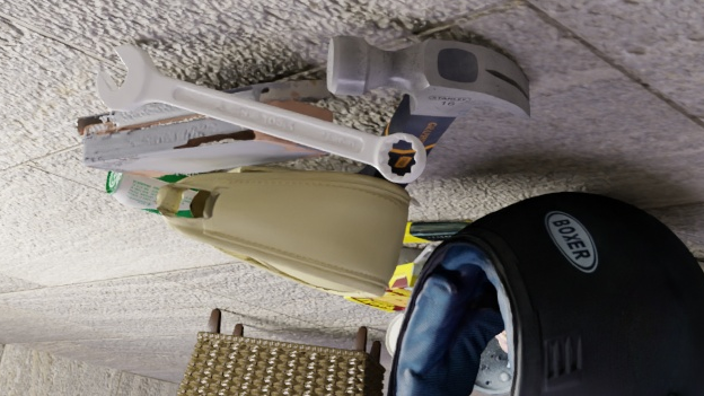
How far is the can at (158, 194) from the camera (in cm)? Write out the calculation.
Edges: (106, 188), (210, 199)
Actual size across the view: about 9.8 cm
Size in pixels = sqrt((210 - 106)^2 + (199 - 188)^2) = 105 px
Focal length: about 1040 px
Distance from the camera = focal length * actual size / size in pixels = 1040 * 9.8 / 105 = 97.1 cm
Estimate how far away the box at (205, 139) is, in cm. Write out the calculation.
Edges: (82, 150), (332, 116)
Actual size across the view: about 18.6 cm
Size in pixels = sqrt((332 - 82)^2 + (150 - 116)^2) = 252 px
Distance from the camera = focal length * actual size / size in pixels = 1040 * 18.6 / 252 = 76.8 cm
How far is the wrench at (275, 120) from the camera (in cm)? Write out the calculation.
Edges: (99, 73), (420, 176)
Actual size across the view: about 21.8 cm
Size in pixels = sqrt((420 - 99)^2 + (176 - 73)^2) = 337 px
Distance from the camera = focal length * actual size / size in pixels = 1040 * 21.8 / 337 = 67.3 cm
